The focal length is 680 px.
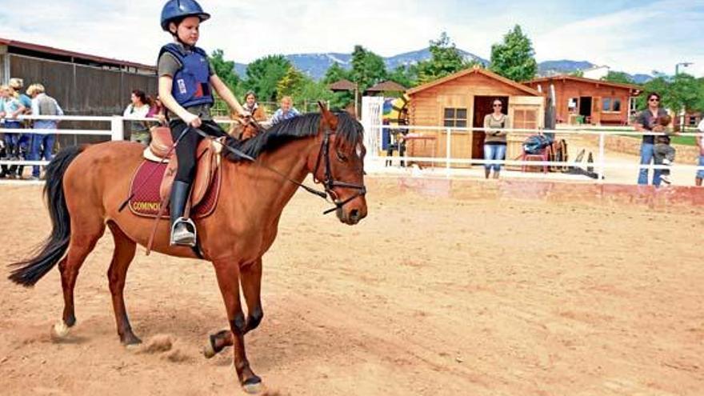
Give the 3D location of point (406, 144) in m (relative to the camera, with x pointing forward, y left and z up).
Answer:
(19.80, -1.60, 1.57)

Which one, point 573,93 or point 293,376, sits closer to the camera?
point 293,376

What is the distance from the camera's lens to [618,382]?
440cm

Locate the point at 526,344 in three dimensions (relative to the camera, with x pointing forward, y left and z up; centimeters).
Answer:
(508, -131, -110)

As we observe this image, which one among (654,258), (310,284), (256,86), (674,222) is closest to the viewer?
(310,284)

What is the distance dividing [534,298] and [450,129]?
23.8 ft

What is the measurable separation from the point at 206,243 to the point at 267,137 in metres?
0.78

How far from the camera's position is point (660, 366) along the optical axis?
15.3ft

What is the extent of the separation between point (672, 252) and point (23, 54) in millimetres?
18922

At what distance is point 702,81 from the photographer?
46.3 m

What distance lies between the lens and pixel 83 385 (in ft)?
13.8

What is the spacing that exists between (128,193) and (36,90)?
10161mm

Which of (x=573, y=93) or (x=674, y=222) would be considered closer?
(x=674, y=222)

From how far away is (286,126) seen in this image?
4305mm

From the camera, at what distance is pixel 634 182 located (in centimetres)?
1656

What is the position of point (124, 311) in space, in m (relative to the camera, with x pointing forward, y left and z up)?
(5.02, 1.69, -0.84)

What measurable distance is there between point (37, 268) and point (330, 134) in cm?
266

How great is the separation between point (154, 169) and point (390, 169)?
466 inches

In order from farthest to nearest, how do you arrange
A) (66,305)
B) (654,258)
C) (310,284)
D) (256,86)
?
(256,86)
(654,258)
(310,284)
(66,305)

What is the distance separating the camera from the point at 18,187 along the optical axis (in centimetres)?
1246

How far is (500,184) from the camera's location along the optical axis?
1273 centimetres

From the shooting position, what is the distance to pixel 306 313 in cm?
576

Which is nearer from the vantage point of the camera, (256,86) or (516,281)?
(516,281)
